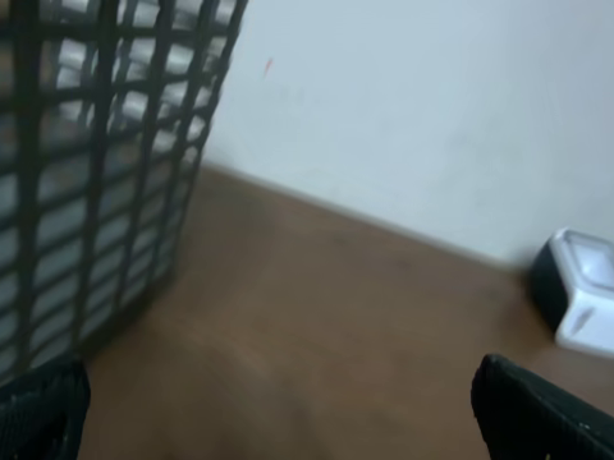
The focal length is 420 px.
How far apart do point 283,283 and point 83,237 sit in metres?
0.249

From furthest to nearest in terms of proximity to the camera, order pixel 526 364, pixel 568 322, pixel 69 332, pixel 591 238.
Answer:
1. pixel 591 238
2. pixel 568 322
3. pixel 526 364
4. pixel 69 332

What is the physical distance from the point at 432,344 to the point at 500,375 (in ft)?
1.117

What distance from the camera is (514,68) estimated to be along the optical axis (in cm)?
50.6

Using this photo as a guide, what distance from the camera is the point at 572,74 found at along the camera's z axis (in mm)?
498

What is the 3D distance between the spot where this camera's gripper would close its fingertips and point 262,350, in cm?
25.0

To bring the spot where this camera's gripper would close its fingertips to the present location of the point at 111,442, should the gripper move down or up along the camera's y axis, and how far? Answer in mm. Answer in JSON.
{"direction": "down", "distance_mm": 92}

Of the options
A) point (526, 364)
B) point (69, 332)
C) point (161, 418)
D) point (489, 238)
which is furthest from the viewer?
point (489, 238)

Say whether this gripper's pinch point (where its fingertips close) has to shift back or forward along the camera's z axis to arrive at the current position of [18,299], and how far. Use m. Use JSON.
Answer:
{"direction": "forward", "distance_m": 0.075}

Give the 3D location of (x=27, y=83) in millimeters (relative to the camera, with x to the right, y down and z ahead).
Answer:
(-91, -48, 128)

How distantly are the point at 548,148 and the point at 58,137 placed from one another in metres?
0.557

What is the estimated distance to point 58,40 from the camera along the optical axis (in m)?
0.131

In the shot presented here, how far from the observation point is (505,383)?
0.084m

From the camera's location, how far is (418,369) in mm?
370

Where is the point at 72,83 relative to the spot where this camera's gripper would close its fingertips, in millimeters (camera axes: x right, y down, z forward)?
(-78, -87, 50)

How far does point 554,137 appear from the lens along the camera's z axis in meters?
0.531

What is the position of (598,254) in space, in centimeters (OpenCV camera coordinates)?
(34.0, 2.9, 50.8)

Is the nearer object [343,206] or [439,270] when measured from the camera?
[439,270]

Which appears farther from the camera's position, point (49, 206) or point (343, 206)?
point (343, 206)

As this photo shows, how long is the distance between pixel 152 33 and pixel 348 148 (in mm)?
427

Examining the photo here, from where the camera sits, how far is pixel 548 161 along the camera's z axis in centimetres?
54.4

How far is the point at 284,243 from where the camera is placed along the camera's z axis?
0.494 m

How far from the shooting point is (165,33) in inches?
7.24

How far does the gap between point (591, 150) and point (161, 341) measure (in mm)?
541

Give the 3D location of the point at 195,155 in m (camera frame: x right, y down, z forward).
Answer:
(-0.074, -0.049, 0.270)

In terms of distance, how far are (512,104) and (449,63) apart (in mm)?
92

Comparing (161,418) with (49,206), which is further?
(161,418)
